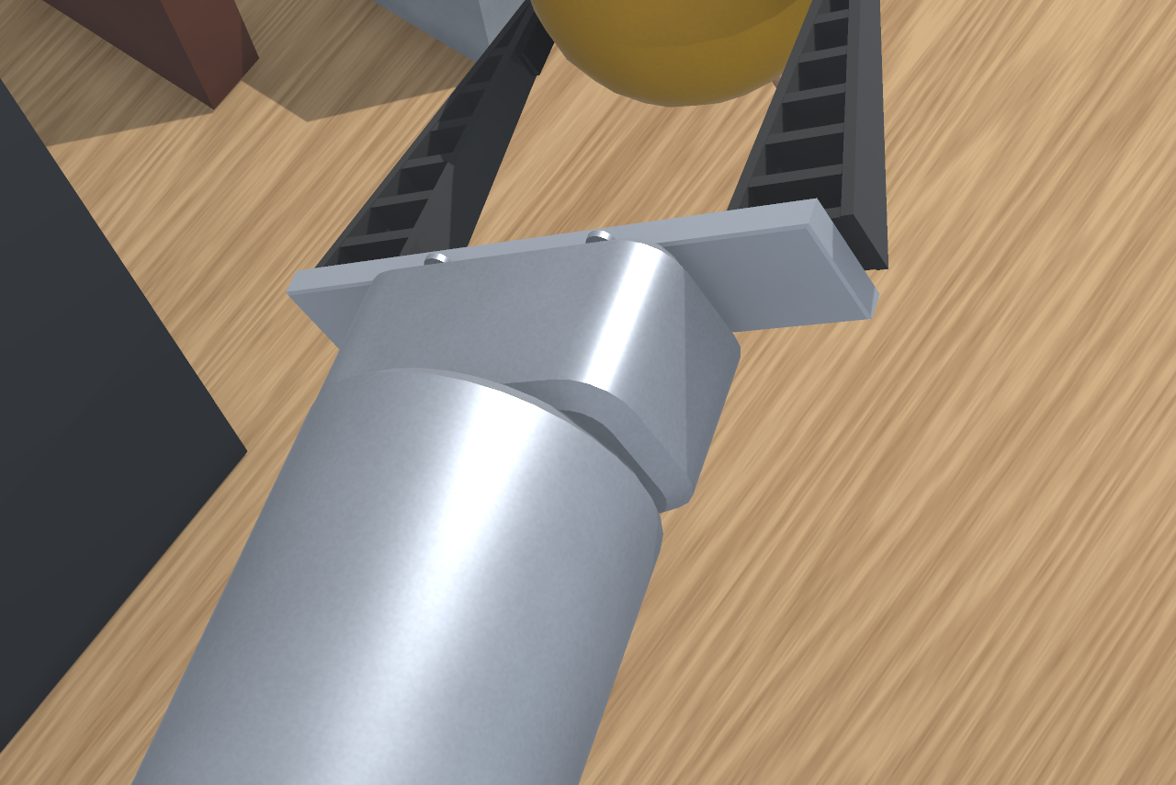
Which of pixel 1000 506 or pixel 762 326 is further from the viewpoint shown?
pixel 1000 506

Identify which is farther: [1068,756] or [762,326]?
[1068,756]

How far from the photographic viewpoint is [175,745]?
27.6cm

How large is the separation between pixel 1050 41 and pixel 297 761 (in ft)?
4.471

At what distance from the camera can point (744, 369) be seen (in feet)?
4.761

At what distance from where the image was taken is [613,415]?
0.987 ft

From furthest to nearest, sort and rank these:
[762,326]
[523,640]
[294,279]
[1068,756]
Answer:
[1068,756]
[294,279]
[762,326]
[523,640]

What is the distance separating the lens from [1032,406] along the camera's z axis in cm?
142.3

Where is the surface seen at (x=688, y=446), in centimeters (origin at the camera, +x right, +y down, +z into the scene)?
(1.6, 0.8, 31.3)

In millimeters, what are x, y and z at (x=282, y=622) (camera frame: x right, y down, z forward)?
(-42, 32, 279)

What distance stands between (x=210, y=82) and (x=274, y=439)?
0.945 feet

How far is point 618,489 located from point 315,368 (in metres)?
1.196

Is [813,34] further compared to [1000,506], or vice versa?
[1000,506]

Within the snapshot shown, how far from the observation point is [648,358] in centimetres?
30.6

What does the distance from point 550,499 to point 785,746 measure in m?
1.084

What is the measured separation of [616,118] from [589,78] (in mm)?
41

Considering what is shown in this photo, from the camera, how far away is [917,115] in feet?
4.983

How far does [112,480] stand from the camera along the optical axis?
130.6 centimetres

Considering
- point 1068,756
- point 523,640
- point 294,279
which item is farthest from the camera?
point 1068,756

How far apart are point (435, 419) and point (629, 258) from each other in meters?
0.042

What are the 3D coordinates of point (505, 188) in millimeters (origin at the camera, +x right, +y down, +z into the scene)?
(-62, -153, 1524)

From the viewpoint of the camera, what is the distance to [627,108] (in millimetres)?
1542

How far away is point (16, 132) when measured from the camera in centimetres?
102.1
